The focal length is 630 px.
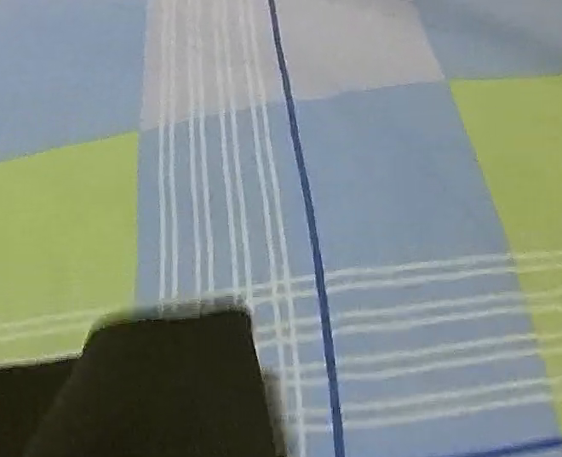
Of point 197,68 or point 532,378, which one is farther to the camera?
point 197,68

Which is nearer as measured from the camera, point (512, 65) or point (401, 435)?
point (401, 435)

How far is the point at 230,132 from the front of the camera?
0.283m

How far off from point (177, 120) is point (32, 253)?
0.297 ft

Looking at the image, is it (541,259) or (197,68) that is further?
(197,68)

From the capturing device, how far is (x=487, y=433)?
0.606 ft

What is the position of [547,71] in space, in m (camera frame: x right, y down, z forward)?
(0.132, -0.083, 0.290)

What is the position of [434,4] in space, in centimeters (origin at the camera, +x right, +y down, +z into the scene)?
(8.4, -12.6, 32.8)

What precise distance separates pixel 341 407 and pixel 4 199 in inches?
7.22

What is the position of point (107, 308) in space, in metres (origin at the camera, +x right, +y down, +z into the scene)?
(-0.066, 0.030, 0.234)

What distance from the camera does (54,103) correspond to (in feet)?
1.029

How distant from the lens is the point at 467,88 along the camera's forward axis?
287 millimetres

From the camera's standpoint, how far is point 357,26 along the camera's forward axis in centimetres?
32.2

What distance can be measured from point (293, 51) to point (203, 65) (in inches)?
1.78

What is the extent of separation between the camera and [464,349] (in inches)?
8.06

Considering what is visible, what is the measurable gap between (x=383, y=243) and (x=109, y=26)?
21.9cm

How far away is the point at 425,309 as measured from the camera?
217 millimetres

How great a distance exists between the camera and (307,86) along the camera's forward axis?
29.5cm

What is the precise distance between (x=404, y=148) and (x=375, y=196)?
0.030 m

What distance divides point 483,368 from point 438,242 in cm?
5.4

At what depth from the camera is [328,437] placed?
19.2 cm
